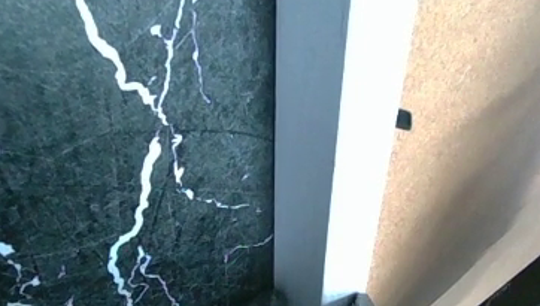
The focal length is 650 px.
**How far apart are the spot at pixel (57, 45) and the spot at pixel (452, 73) in real space, point to point?
[1] 16.3 cm
[2] 9.7 cm**
[2] 9.7 cm

**How far apart, point to point, are the spot at pixel (49, 94) and the spot at pixel (409, 257)?
[1] 21.3 cm
[2] 13.4 cm**
[2] 13.4 cm

**If you measured from the camera, how much farther would the spot at pixel (409, 257) be than the spot at pixel (39, 144)?
[1] 7.1 cm
[2] 4.8 cm
[3] 10.7 cm
[4] 3.2 cm**
[3] 10.7 cm

**Tell me the distance from the viewpoint to the spot at pixel (49, 94).
[1] 4.8 cm
[2] 2.9 cm
[3] 8.0 cm
[4] 13.4 cm**
[3] 8.0 cm

**Order the spot at pixel (452, 73) and the spot at pixel (51, 187) by distance to the camera: which is closest?
[1] the spot at pixel (51, 187)
[2] the spot at pixel (452, 73)**
[1] the spot at pixel (51, 187)

**What depth does the camera see the spot at pixel (57, 45) at?
[1] 30.1 cm
[2] 7.8 cm
[3] 15.3 cm**
[2] 7.8 cm

**What's the range from the camera to the spot at pixel (212, 64)?
[1] 26.7 cm
[2] 16.0 cm
[3] 9.7 cm
[4] 44.3 cm**
[3] 9.7 cm

**If you measured straight from the spot at pixel (51, 187) to the spot at pixel (212, 64) with a ruler, what would you get?
[1] 2.8 cm
[2] 4.0 cm**
[1] 2.8 cm

